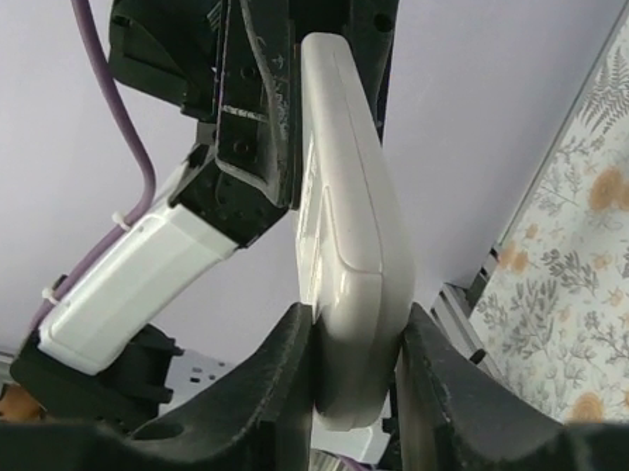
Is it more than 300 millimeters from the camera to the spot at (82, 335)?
yes
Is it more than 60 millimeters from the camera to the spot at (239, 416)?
yes
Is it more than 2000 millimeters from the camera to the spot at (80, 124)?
no
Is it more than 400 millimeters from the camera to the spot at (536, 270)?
yes
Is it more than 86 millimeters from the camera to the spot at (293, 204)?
yes
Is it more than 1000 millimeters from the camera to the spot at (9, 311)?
no
